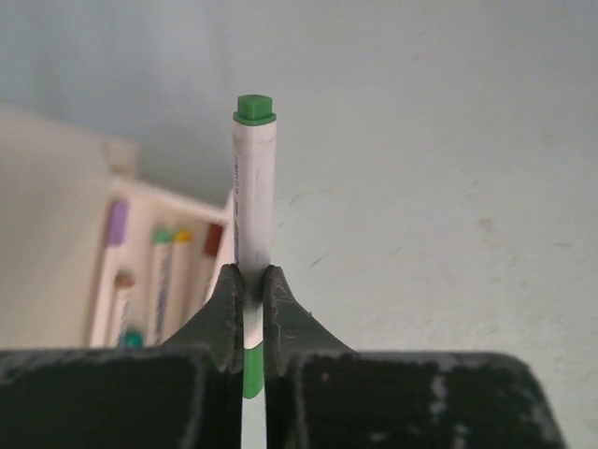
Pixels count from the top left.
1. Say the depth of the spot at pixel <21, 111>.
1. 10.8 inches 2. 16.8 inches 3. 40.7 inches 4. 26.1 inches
1
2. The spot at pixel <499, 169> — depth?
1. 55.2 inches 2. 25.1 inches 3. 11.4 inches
3
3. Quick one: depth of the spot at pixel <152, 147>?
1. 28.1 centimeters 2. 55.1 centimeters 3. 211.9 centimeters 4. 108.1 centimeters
1
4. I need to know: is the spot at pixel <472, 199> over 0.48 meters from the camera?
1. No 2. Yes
1
